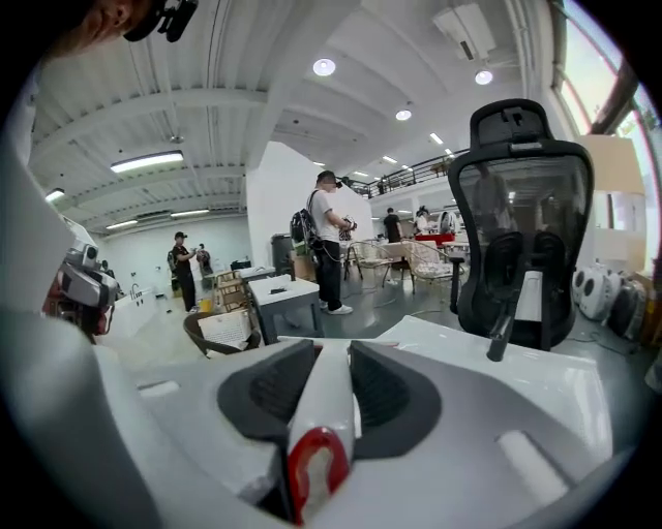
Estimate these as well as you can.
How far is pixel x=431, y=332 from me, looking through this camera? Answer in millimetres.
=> It's about 413 millimetres away.
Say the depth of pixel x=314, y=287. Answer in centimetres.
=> The camera is 107 centimetres from pixel x=314, y=287.
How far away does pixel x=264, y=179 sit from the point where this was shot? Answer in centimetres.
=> Roughly 289 centimetres from the viewpoint.
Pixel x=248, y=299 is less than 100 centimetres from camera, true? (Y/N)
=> N
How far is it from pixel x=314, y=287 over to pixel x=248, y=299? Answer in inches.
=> About 65 inches.
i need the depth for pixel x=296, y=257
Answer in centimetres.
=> Depth: 300 centimetres.
